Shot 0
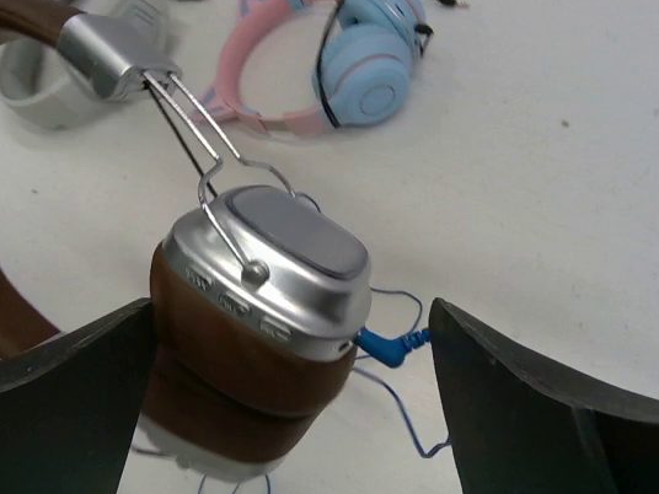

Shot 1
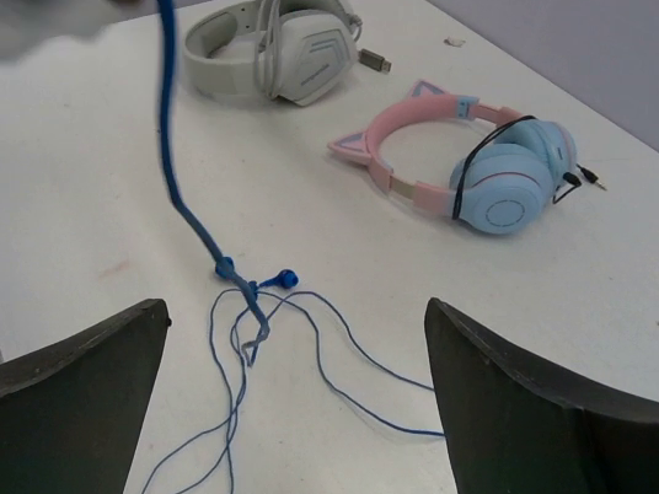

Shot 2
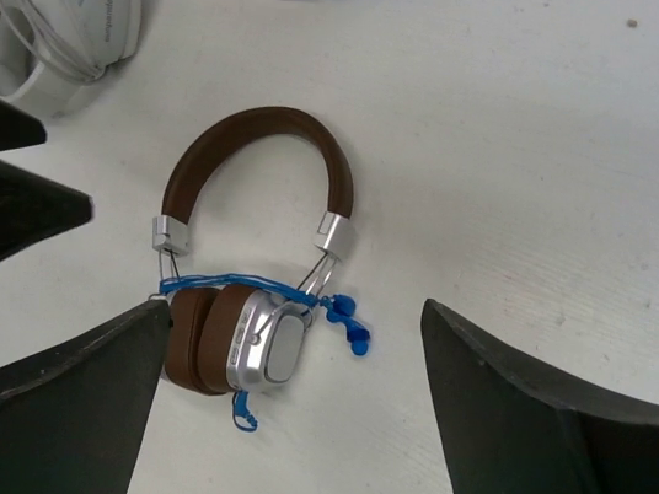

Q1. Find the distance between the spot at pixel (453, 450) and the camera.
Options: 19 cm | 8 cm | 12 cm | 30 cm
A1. 12 cm

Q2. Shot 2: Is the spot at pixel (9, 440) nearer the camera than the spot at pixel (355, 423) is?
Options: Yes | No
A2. Yes

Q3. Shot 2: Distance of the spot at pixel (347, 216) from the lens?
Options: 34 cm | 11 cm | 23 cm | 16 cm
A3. 34 cm

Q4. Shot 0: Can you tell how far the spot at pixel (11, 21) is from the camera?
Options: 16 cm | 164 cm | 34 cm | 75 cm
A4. 16 cm

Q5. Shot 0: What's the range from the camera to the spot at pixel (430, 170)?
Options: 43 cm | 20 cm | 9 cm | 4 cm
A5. 43 cm

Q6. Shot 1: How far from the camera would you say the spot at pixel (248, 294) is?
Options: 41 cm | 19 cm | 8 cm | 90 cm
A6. 41 cm

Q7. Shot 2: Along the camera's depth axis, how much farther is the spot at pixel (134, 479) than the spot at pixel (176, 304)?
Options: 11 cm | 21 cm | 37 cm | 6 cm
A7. 6 cm

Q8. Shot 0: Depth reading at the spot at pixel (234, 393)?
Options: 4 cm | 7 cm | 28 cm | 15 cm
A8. 15 cm

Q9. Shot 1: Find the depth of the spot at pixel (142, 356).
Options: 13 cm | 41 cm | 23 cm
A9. 13 cm

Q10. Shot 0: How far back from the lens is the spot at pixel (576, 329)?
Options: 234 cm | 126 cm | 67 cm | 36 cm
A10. 36 cm

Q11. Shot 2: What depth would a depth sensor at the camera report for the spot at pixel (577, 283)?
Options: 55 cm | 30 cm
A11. 30 cm

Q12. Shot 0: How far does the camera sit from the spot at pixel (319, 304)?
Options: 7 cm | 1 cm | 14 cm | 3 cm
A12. 14 cm

